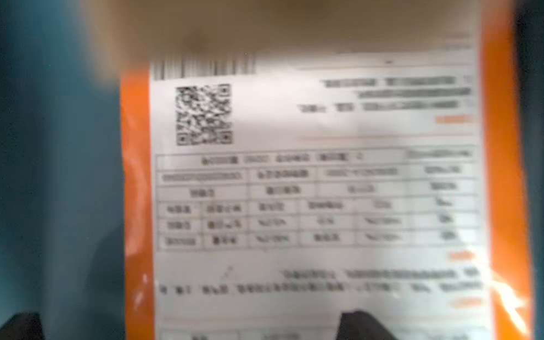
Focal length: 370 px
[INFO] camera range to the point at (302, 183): 13.8 centimetres
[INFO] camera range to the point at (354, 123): 14.0 centimetres
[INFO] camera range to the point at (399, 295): 14.6 centimetres
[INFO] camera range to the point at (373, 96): 14.1 centimetres
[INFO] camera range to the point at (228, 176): 13.3 centimetres
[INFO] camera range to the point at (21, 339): 8.0 centimetres
